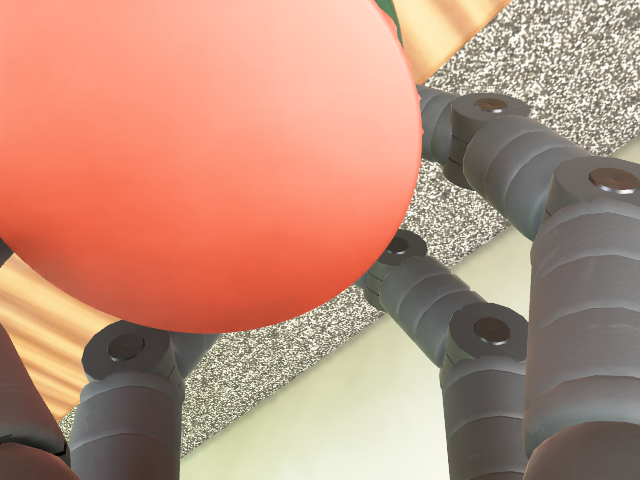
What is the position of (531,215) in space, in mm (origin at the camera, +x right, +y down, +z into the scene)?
(36, -4, 86)

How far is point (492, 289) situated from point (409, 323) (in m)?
1.283

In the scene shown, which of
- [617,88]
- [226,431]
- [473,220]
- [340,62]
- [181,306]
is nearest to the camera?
[340,62]

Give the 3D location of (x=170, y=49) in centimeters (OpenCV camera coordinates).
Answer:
(-1.9, -2.5, 6.5)

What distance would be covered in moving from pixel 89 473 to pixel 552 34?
1.241 m

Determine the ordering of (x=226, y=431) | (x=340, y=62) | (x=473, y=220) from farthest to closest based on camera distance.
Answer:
(x=226, y=431) → (x=473, y=220) → (x=340, y=62)

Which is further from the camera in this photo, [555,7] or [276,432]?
[276,432]

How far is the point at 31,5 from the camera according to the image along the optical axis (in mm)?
61

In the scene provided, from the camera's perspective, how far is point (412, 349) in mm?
1417

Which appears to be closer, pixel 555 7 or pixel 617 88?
pixel 555 7

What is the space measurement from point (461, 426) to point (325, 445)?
58.65 inches

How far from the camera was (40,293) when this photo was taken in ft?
1.744

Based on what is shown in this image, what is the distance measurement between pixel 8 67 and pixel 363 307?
1539mm

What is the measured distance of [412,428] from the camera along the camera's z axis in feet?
4.144

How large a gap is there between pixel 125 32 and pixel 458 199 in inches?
52.71

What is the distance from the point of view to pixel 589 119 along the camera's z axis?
1211 millimetres

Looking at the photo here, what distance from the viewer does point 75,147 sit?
0.071 metres

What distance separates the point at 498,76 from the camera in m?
1.140

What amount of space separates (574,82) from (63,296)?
1.141 metres

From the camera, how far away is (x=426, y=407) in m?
1.266

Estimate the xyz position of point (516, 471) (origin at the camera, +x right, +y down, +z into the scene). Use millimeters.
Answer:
(31, 37, 79)

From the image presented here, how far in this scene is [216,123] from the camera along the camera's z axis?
0.071 meters

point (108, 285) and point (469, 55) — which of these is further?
point (469, 55)
